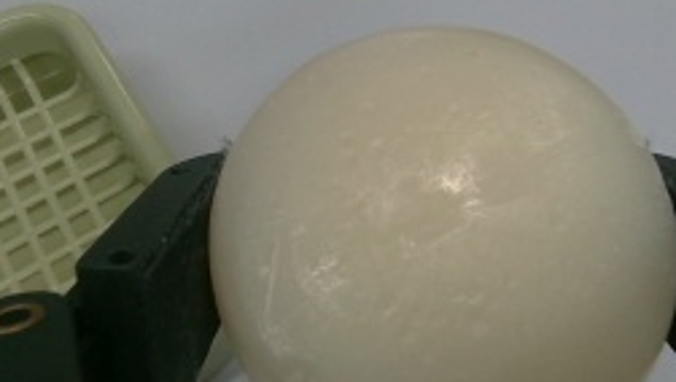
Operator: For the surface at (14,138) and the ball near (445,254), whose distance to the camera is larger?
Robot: The surface at (14,138) is more distant.
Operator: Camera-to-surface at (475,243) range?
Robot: I'd estimate 7 cm.
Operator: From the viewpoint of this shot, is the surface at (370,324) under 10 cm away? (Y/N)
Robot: Y
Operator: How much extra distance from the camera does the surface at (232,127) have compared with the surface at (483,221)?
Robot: That's about 13 cm.
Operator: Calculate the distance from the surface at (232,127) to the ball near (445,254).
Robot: About 14 cm.
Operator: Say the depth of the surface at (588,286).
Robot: The camera is 7 cm from the surface at (588,286).
